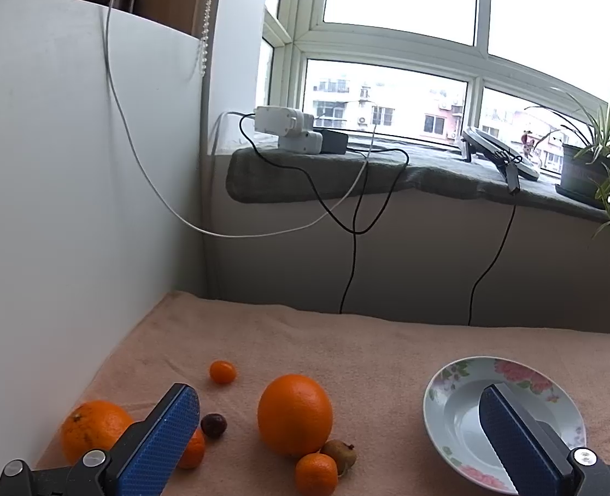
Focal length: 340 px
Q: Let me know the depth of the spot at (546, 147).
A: Estimated at 106.9 cm.
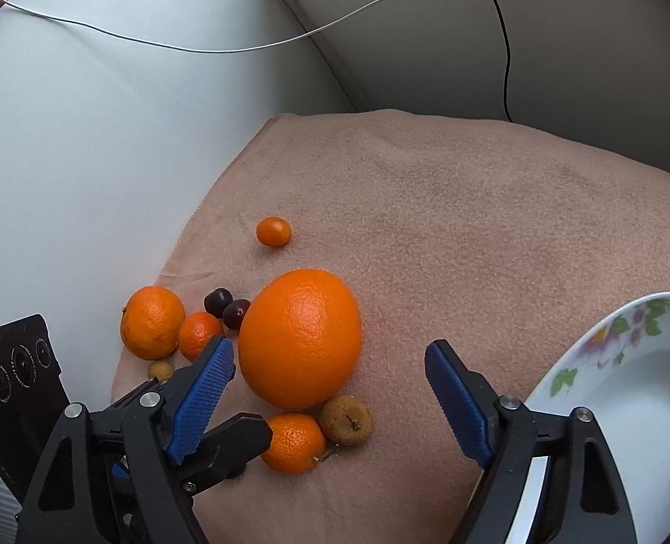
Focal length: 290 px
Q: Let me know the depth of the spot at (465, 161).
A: Estimated at 17.0 cm.
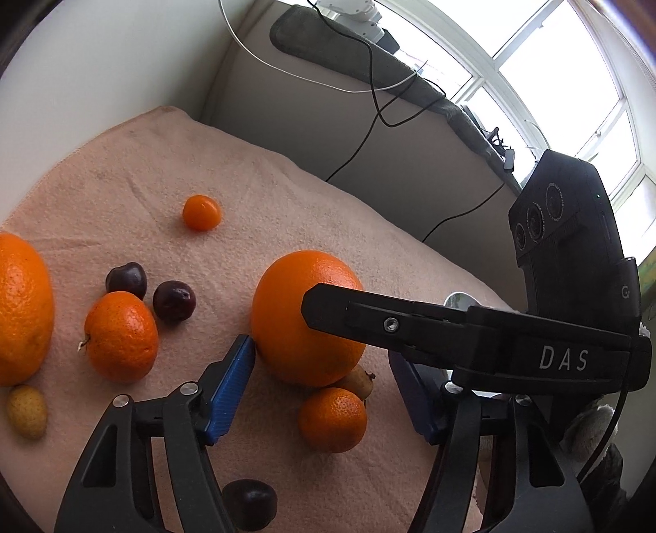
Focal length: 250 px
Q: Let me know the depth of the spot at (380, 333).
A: Estimated at 7.9 cm.
